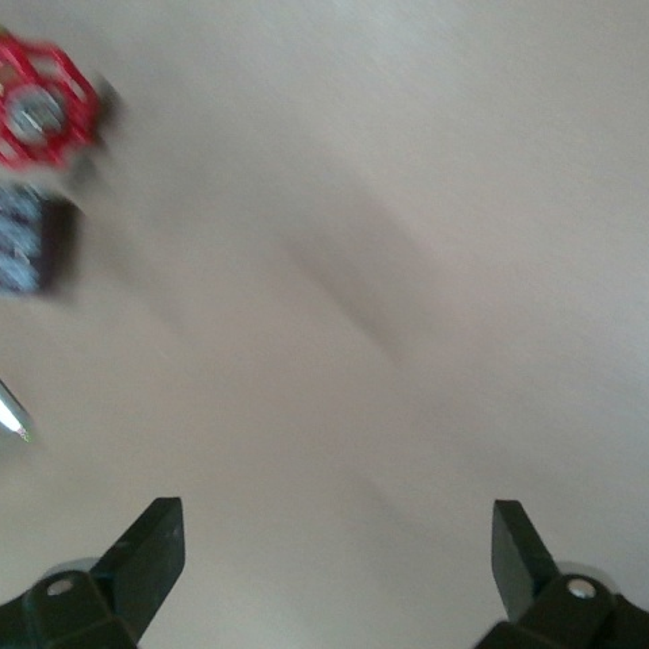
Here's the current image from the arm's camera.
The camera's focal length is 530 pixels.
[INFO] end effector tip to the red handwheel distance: 196 millimetres
